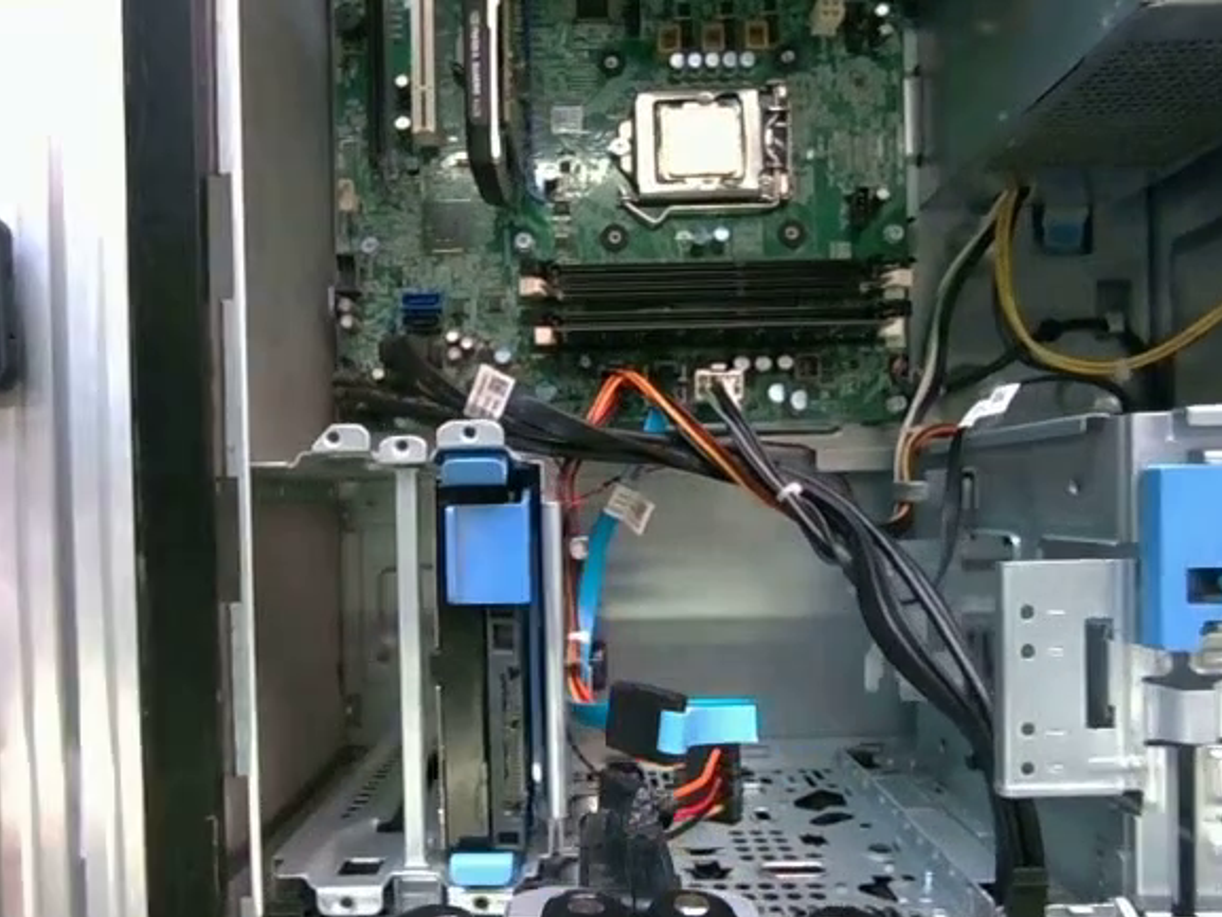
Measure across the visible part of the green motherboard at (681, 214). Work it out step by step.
Real size ≈ 24.3 cm
Endpoints: (337, 214), (907, 214)
Apparent size = 907 − 337 = 570 px
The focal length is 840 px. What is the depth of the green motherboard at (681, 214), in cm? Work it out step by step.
Distance from the camera = focal length × real size ÷ apparent size = 840 × 24.3 ÷ 570 = 35.8 cm
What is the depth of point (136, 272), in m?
0.203
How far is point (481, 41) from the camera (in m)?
0.288
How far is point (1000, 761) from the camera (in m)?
0.214
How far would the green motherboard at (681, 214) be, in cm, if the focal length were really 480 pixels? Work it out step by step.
Distance from the camera = focal length × real size ÷ apparent size = 480 × 24.3 ÷ 570 = 20.5 cm
